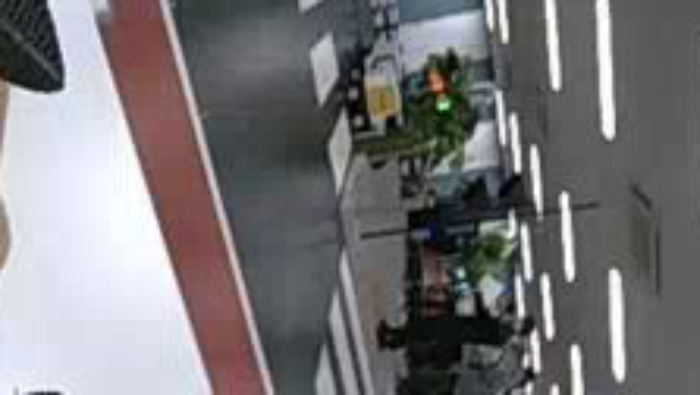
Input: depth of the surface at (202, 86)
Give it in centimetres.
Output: 336 cm
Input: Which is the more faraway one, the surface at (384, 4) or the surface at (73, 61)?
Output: The surface at (384, 4)
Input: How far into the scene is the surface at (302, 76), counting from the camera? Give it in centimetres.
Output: 619 cm
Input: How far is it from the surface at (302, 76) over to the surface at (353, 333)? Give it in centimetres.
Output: 251 cm
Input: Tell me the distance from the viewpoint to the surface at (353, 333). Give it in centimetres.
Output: 663 cm
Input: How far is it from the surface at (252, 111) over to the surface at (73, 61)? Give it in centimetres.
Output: 380 cm
